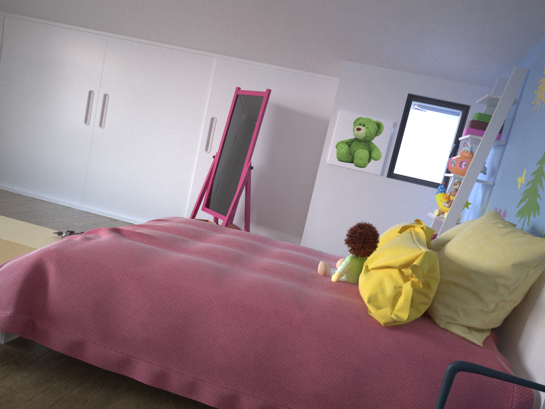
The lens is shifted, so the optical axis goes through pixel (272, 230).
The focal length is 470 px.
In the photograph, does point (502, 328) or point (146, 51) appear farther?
point (146, 51)

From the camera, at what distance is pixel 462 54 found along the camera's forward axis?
3.27m

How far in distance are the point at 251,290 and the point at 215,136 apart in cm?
286

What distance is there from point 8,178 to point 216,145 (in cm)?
231

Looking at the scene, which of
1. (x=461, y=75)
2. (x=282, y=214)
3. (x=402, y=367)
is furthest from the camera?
(x=282, y=214)

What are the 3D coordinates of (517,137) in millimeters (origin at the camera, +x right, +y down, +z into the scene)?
(1488, -568, 2868)

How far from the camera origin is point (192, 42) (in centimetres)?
426

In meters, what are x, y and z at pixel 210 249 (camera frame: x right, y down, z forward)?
(-0.31, 0.09, 2.34)

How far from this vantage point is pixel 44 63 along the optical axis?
473cm

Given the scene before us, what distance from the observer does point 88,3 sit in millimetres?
4013

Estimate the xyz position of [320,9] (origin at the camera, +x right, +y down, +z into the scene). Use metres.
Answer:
(0.32, -1.49, 3.18)

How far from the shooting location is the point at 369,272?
2040 millimetres

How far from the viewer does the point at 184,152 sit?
4.58 m

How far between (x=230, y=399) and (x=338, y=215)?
2.52 meters

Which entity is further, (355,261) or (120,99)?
(120,99)

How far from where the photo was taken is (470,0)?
2.69m

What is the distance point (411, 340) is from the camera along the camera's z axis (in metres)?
1.76

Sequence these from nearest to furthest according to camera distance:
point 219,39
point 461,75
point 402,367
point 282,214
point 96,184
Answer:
1. point 402,367
2. point 461,75
3. point 219,39
4. point 282,214
5. point 96,184

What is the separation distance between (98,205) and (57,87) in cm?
124

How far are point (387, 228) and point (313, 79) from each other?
1.50m

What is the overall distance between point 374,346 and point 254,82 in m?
3.23

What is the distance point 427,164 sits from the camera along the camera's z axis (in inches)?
152

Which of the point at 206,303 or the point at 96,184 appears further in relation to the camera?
the point at 96,184
